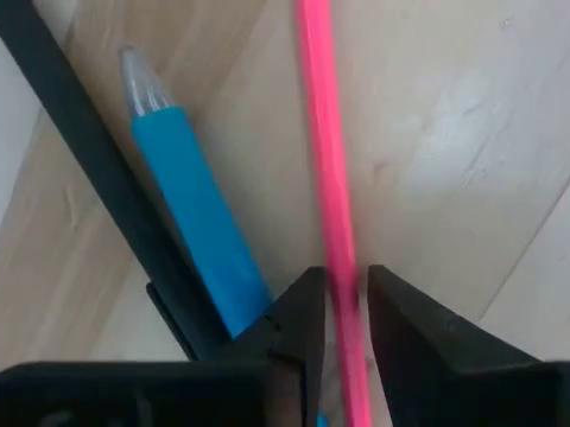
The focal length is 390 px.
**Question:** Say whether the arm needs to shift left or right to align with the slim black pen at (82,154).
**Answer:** Left.

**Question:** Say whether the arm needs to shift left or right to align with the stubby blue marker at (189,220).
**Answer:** Left.

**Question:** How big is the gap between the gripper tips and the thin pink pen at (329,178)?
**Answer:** 3.2 cm.

